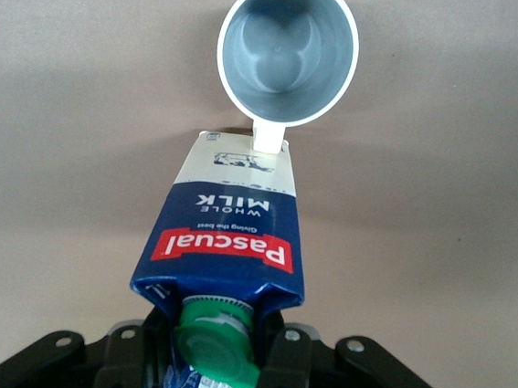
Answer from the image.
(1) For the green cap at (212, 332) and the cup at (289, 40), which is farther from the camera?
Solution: The cup.
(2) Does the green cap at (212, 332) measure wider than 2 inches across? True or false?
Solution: False.
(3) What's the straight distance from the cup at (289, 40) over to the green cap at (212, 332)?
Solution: 24.0 centimeters.
